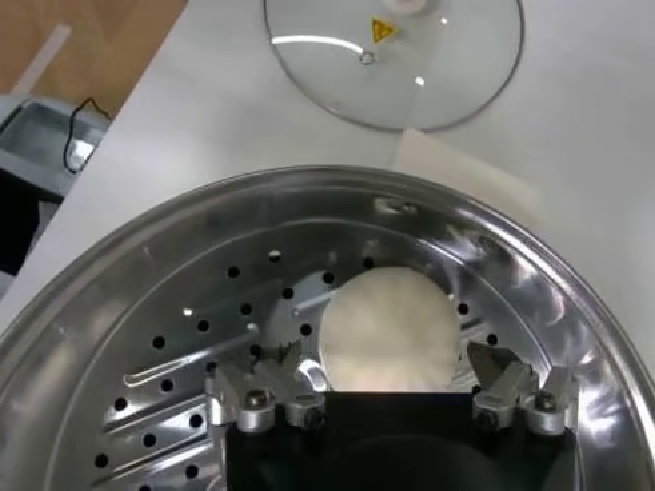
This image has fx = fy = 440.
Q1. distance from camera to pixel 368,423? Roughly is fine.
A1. 15 centimeters

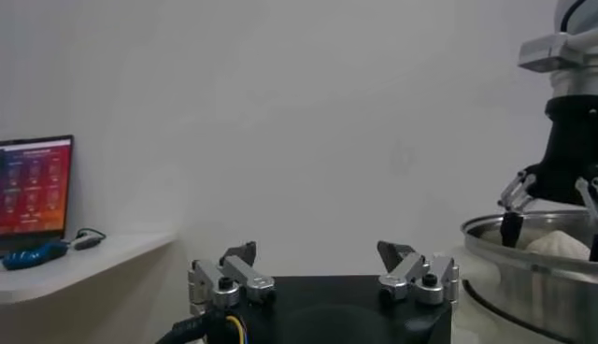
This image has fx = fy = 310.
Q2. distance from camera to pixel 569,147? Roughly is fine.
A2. 34 centimeters

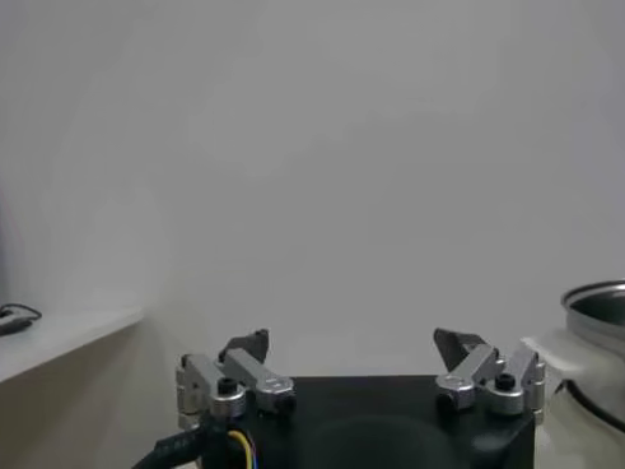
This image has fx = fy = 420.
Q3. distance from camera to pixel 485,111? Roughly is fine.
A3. 60 centimeters

